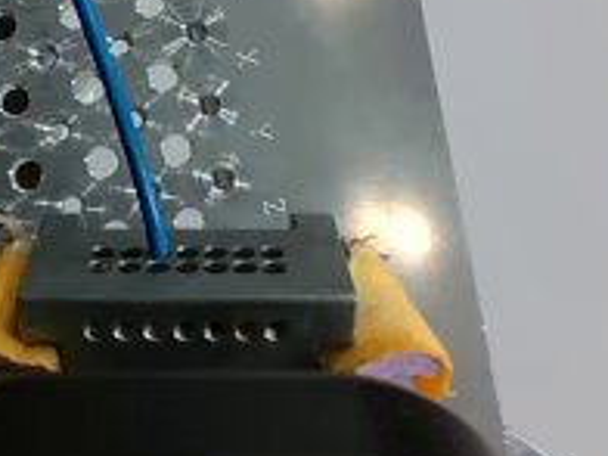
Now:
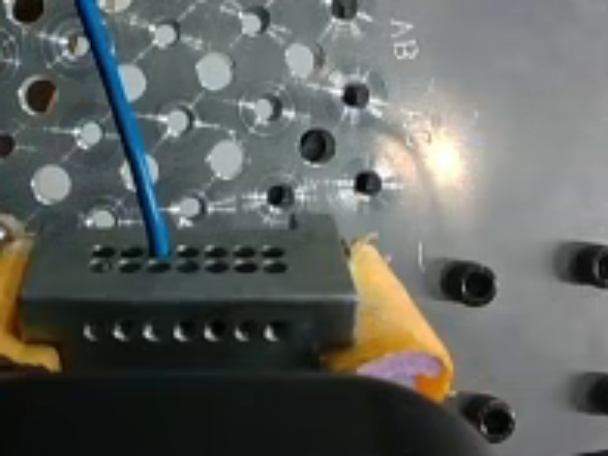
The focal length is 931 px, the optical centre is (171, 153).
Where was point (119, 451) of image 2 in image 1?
on the gripper
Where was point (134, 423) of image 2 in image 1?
on the gripper
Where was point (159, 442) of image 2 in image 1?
on the gripper
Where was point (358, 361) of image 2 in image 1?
on the gripper
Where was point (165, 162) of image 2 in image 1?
out of view
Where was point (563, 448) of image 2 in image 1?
out of view
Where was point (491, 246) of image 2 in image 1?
out of view
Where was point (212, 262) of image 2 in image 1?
on the gripper
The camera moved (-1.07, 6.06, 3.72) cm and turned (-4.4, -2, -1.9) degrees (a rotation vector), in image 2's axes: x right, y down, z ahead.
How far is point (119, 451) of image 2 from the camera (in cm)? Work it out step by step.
Match in image 1: it moves with the camera, so can't triangulate
Estimated depth ~ 7.9 cm
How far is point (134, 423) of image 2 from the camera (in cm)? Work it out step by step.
Match in image 1: it moves with the camera, so can't triangulate
Estimated depth ~ 8.2 cm
